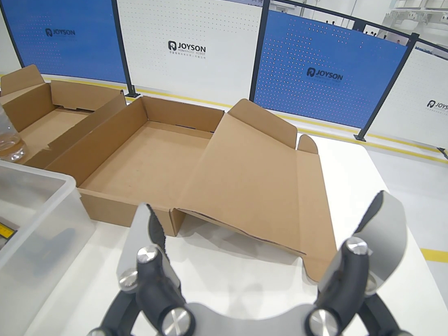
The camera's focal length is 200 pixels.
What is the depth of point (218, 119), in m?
0.489
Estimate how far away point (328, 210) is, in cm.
38.8
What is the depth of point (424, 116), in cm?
223.9
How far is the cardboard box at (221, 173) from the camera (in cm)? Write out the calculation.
True size ≈ 48.1 cm
Edges: (85, 136), (327, 203)
Size in the image = √((327 − 85)² + (203 − 136)²) = 251 px
Depth = focal length × true size / size in the image = 200 × 48.1 / 251 = 38.3 cm
